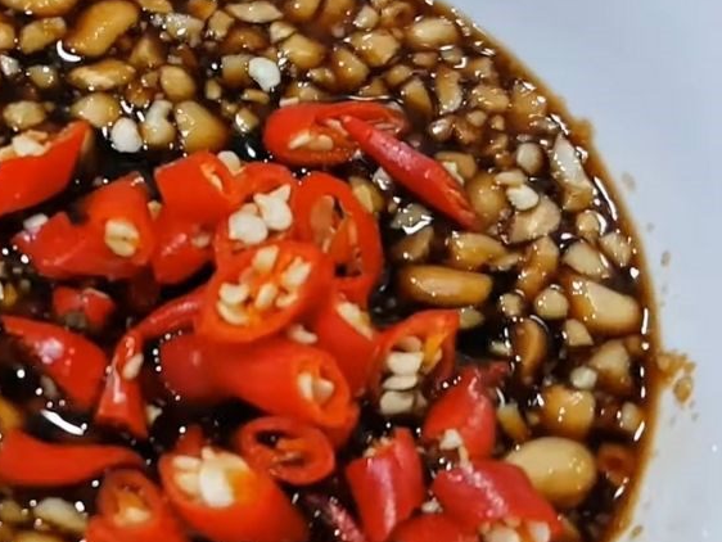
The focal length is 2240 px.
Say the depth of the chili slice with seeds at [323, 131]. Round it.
0.32 meters
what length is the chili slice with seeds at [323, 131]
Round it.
0.02 meters
